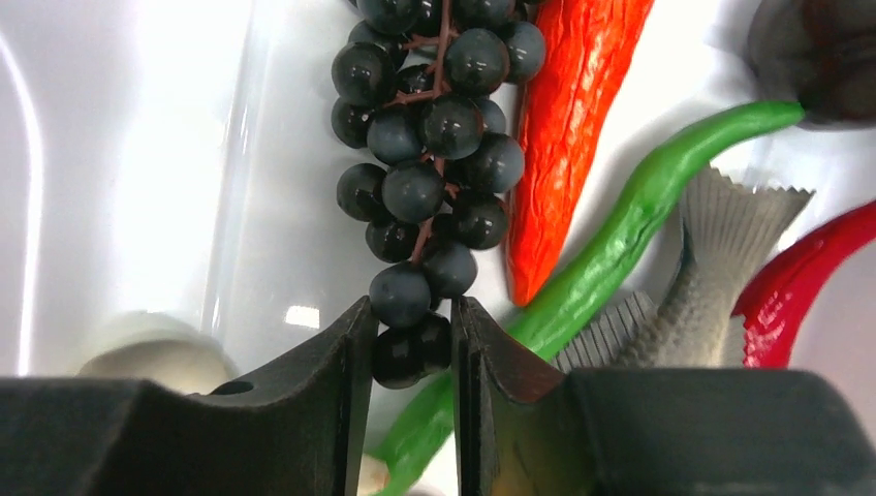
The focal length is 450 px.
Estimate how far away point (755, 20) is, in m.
0.151
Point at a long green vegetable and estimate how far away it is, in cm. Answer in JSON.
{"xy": [573, 297], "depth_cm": 16.1}
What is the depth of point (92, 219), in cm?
13.6
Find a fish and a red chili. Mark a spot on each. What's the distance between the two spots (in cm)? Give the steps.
Fish: at (680, 333), depth ~ 16.1 cm
Red chili: at (777, 299), depth ~ 16.4 cm
Gap across the image ~ 4.0 cm
Depth gap = 16.4 - 16.1 = 0.3 cm
Total distance = sqrt(gap across the image**2 + depth gap**2) = sqrt(4.0**2 + 0.3**2) = 4.0 cm
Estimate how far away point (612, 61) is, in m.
0.133
